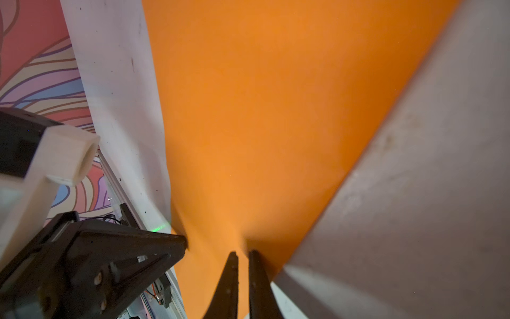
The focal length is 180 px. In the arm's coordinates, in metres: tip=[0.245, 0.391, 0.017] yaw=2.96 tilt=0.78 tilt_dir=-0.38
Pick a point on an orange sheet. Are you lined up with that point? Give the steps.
Orange sheet: pixel (282, 78)
Where the gripper would land if lowered straight down: (253, 255)
Offset right in the picture ≈ 0.016 m
Offset up in the picture ≈ 0.083 m
Picture right, in the arm's axes = (cos(yaw), sin(yaw)) = (cos(2.96), sin(2.96)) = (-0.984, 0.181)
Picture up, in the arm's axes = (-sin(yaw), cos(yaw)) = (-0.181, -0.984)
Move = offset right × picture right + offset up × picture up = 0.016 × (-0.984, 0.181) + 0.083 × (-0.181, -0.984) = (-0.031, -0.079) m
New position = tip + move = (0.245, 0.391) + (-0.031, -0.079) = (0.214, 0.312) m
Length of the move = √((-0.031)² + (-0.079)²) = 0.085 m
Lined up (within 0.02 m)? 0.085 ≥ 0.02, so no
